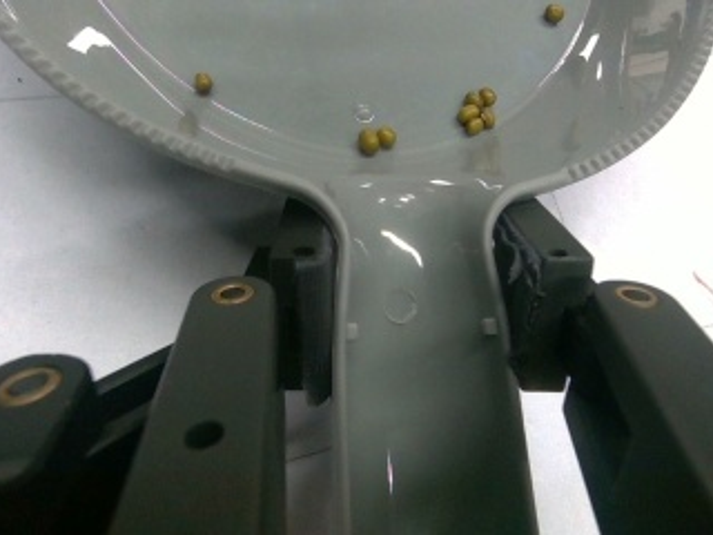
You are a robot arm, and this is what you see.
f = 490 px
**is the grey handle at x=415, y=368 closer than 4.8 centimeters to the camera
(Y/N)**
N.

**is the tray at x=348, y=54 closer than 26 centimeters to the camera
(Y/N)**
Y.

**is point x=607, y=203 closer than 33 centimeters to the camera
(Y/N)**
Y.

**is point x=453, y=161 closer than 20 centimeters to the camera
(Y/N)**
Y.

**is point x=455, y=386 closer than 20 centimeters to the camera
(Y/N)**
Y.

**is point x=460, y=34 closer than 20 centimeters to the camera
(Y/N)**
Y.

